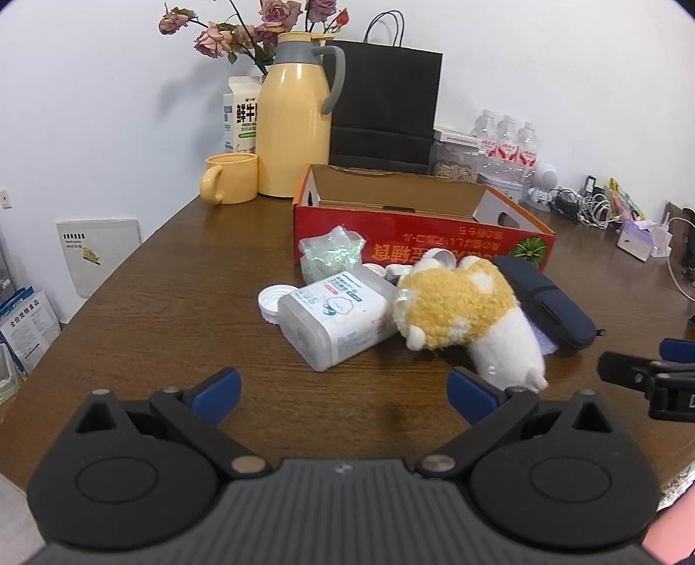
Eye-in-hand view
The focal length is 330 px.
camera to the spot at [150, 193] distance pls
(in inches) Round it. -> About 32 inches from the camera.
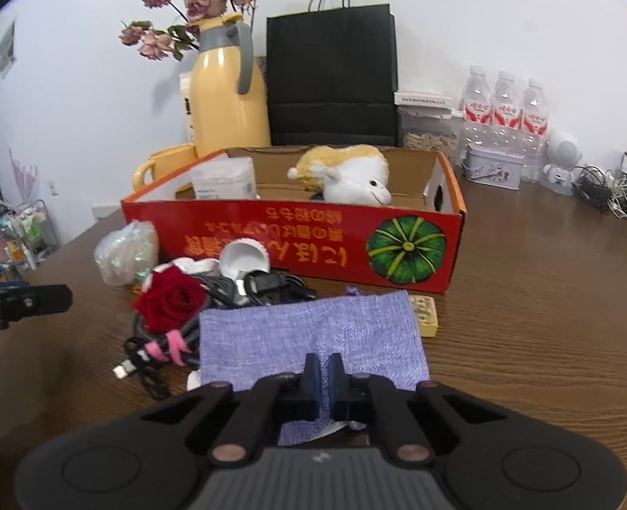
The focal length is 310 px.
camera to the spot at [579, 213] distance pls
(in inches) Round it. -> About 16 inches from the camera.
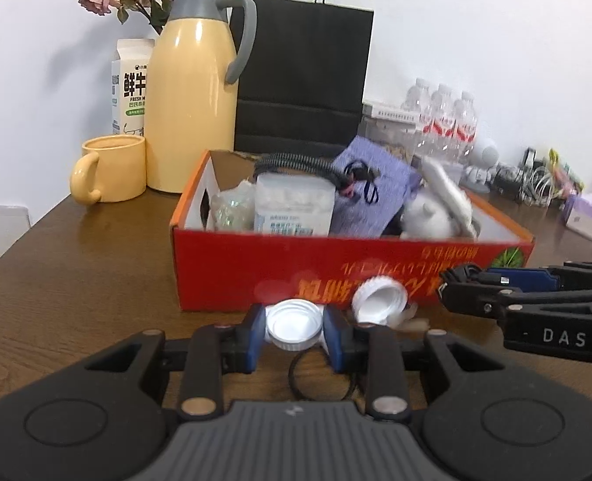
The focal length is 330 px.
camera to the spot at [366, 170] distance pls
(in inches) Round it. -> About 11 inches from the camera.
